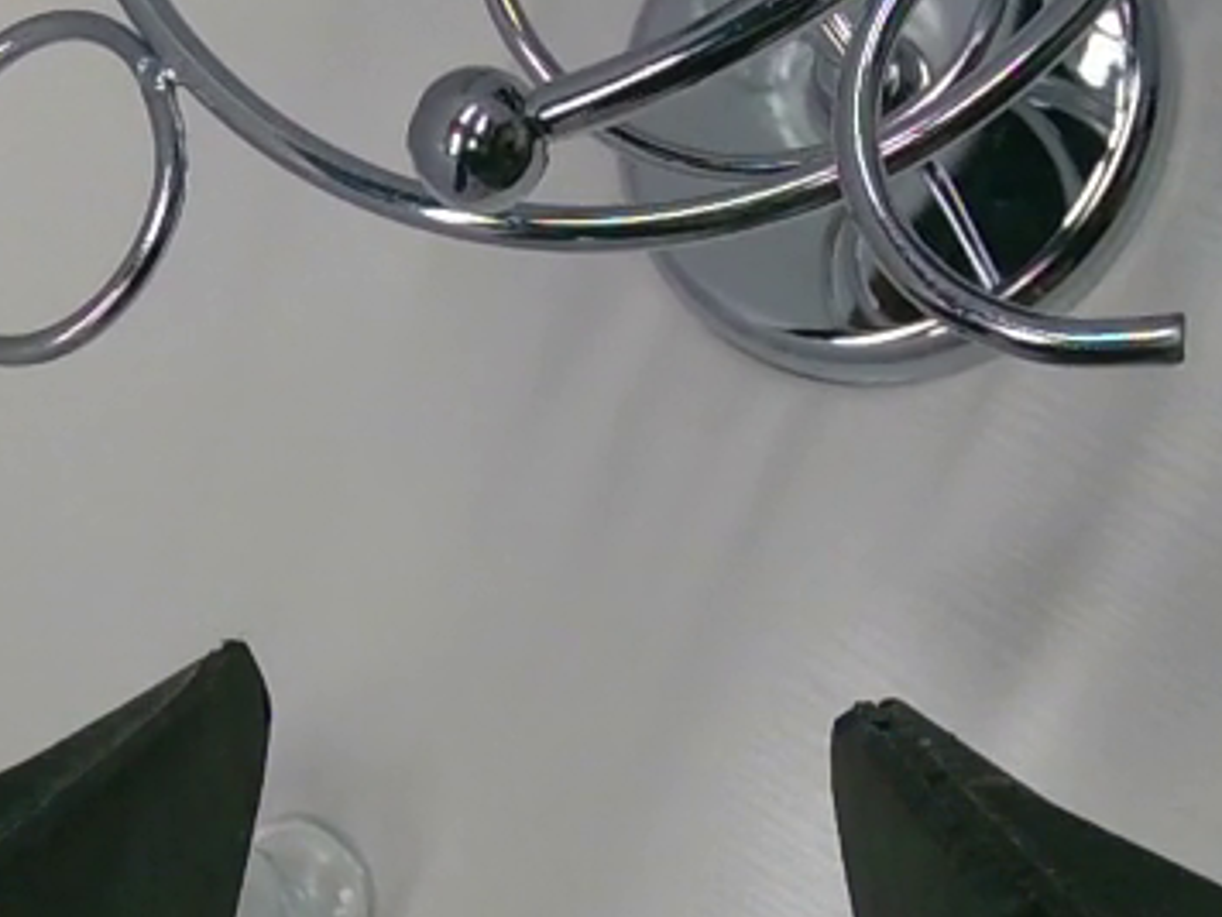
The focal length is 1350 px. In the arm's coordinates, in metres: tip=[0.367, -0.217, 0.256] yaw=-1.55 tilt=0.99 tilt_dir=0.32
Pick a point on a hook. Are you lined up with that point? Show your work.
Hook: pixel (36, 32)
Spot straight below the gripper: (917, 669)
Offset right in the picture: about -0.074 m
Offset up in the picture: about 0.093 m
Picture right, in the arm's axes = (cos(yaw), sin(yaw)) = (cos(-1.55), sin(-1.55)) = (0.021, -1.000)
Picture up, in the arm's axes = (-sin(yaw), cos(yaw)) = (1.000, 0.021)
Move = offset right * picture right + offset up * picture up = -0.074 * (0.021, -1.000) + 0.093 * (1.000, 0.021) = (0.091, 0.076) m
Target = tip + move = (0.367, -0.217) + (0.091, 0.076) = (0.458, -0.141) m
Distance to move = sqrt(0.091^2 + 0.076^2) = 0.119 m
Lined up (within 0.02 m)? 0.119 >= 0.02, so no
